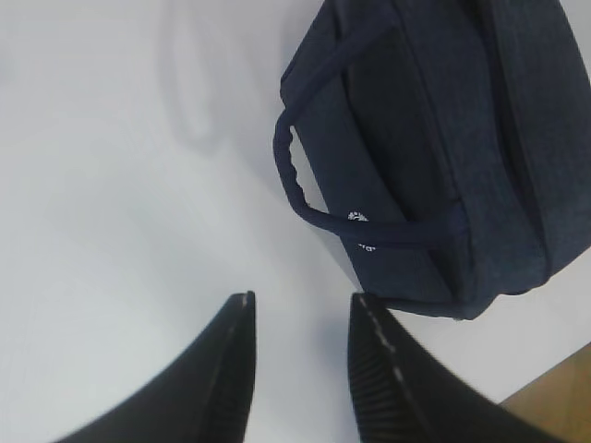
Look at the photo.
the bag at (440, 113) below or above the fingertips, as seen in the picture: above
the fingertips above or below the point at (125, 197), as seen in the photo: below
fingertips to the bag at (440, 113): 5 inches
